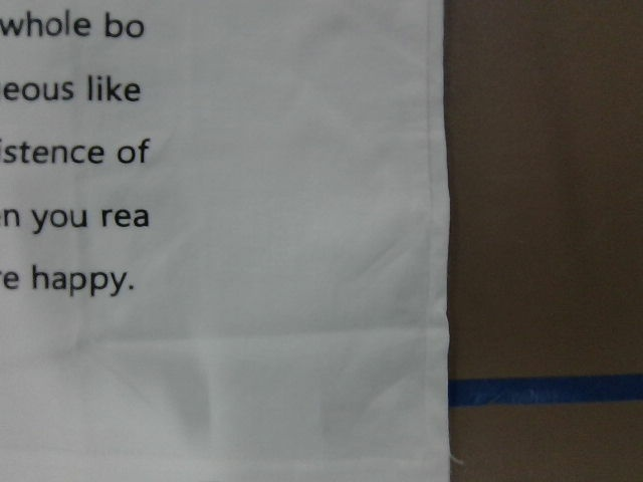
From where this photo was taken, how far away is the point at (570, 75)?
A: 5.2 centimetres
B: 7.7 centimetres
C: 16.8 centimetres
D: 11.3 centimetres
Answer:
C
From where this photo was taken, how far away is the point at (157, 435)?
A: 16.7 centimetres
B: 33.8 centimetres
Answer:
A
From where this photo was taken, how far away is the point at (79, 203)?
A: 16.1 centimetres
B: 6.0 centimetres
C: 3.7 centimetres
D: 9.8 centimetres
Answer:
A
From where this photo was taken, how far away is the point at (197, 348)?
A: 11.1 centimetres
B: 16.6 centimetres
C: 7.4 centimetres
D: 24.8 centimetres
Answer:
B
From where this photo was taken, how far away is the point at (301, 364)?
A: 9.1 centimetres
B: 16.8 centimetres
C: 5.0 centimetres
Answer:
B
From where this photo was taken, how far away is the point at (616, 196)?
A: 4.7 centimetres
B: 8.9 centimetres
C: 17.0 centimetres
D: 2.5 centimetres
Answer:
C
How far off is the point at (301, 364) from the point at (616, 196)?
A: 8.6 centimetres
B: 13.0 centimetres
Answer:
B
